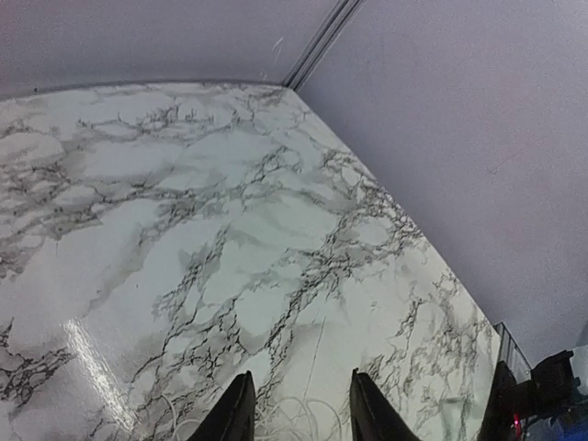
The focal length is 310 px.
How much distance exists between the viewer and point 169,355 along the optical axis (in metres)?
0.21

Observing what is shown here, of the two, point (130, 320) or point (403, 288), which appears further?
point (403, 288)

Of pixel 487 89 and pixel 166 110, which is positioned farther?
pixel 487 89

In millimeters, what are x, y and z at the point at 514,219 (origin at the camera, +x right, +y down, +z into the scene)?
(409, -14, 496)

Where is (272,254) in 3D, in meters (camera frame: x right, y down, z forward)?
(-0.029, 0.030, 0.335)

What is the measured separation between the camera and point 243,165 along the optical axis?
398 millimetres

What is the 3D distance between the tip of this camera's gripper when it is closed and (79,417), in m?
0.18

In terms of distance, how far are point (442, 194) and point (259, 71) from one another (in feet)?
1.48

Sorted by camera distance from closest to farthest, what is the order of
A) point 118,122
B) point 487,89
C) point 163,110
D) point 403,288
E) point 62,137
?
point 62,137
point 118,122
point 163,110
point 403,288
point 487,89

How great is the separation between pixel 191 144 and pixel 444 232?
495mm

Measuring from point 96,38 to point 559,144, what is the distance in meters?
0.75

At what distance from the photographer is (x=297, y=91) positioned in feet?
2.26

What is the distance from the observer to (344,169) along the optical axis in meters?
0.54

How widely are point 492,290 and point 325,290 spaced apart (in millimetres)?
434

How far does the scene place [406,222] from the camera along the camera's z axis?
0.55 metres

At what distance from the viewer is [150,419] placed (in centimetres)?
17.5

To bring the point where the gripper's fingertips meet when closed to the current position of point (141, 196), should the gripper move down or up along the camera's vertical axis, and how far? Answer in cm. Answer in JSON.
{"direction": "up", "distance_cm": 8.4}

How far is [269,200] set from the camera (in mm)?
384

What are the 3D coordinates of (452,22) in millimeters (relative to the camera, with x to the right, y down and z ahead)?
(289, -385, 450)

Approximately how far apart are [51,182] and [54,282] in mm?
106

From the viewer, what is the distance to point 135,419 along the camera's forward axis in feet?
0.56

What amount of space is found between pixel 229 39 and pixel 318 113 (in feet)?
0.91

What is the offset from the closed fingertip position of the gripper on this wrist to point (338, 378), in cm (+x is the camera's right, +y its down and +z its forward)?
(3.8, 9.7, 18.8)

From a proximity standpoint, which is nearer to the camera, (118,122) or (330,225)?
(118,122)

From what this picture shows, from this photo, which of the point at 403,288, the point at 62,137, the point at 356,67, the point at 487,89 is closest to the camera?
the point at 62,137

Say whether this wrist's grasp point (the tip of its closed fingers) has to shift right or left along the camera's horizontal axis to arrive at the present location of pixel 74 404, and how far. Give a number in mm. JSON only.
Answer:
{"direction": "left", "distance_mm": 156}

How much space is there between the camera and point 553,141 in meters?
0.41
